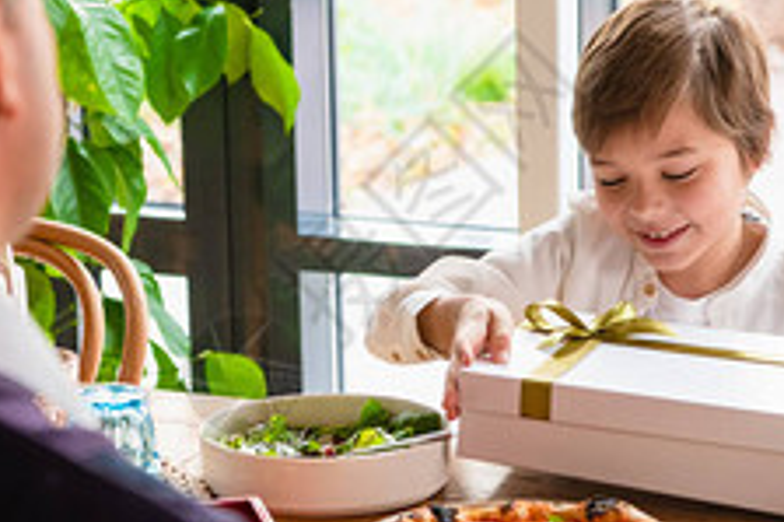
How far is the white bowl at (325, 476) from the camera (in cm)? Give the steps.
Endpoints: (199, 454), (452, 454)
Real size ≈ 24.4 cm
Size in the image = 452 − 199 = 253 px
Focal length ≈ 1850 px
Distance from the camera = focal length × real size / size in the image = 1850 × 24.4 / 253 = 178.4 cm
